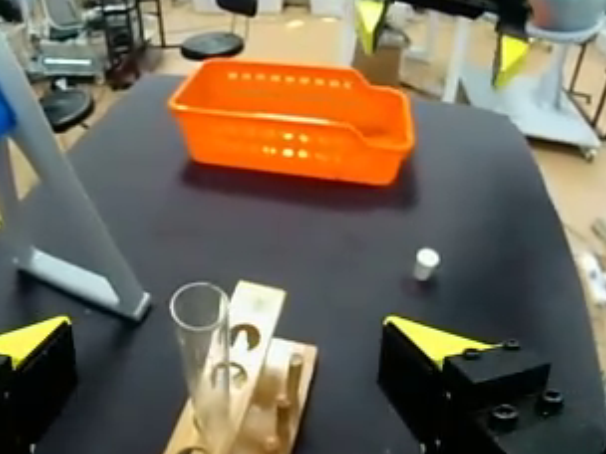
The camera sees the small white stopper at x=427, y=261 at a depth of 40.3 centimeters.
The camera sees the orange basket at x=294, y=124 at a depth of 46.1 centimeters.
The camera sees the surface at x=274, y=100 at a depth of 59.3 centimeters.
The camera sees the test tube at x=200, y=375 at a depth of 16.9 centimeters.
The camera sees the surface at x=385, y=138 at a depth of 58.5 centimeters.
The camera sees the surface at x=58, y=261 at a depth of 38.2 centimeters.
